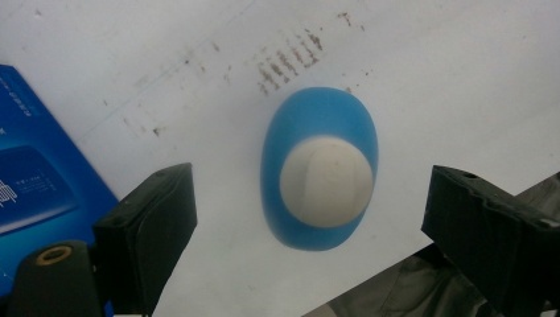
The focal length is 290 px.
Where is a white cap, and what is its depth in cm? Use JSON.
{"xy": [326, 180], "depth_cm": 9.1}
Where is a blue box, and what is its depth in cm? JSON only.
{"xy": [41, 178], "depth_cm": 23.9}
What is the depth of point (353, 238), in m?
0.304
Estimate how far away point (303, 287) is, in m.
0.317
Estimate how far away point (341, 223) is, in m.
0.101
